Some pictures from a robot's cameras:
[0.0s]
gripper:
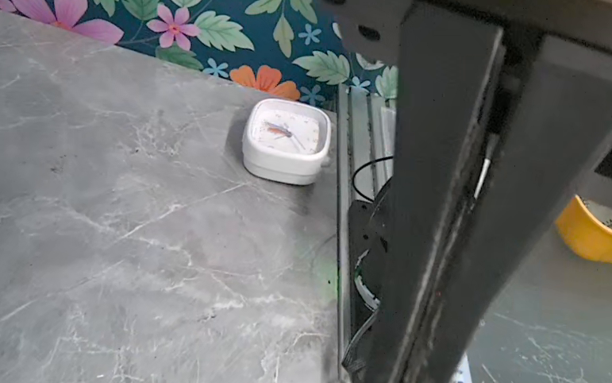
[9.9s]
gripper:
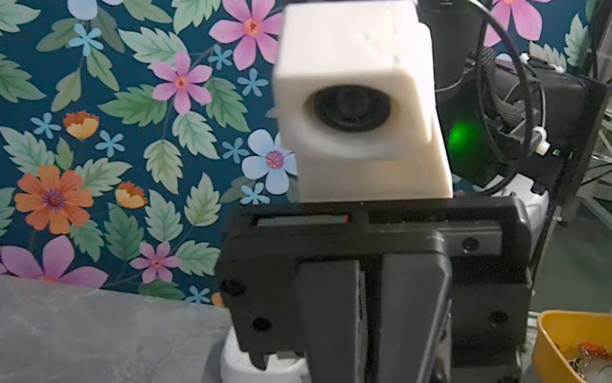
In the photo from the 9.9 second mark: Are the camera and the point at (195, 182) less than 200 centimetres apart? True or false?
True.
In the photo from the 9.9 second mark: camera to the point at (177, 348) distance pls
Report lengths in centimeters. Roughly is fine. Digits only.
66
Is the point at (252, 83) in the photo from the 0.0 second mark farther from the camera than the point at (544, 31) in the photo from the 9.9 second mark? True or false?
True.
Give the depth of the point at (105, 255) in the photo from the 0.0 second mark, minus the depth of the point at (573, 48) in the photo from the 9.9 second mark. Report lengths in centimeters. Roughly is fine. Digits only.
-17
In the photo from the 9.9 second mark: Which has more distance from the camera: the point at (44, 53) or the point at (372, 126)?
point at (44, 53)
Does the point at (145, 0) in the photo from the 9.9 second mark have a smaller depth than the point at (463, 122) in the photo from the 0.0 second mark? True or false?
False.
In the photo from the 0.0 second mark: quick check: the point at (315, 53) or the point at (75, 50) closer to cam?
point at (75, 50)
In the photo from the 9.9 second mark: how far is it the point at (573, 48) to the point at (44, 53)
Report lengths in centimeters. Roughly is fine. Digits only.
66
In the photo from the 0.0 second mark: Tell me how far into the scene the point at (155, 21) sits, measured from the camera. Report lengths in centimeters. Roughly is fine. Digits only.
72
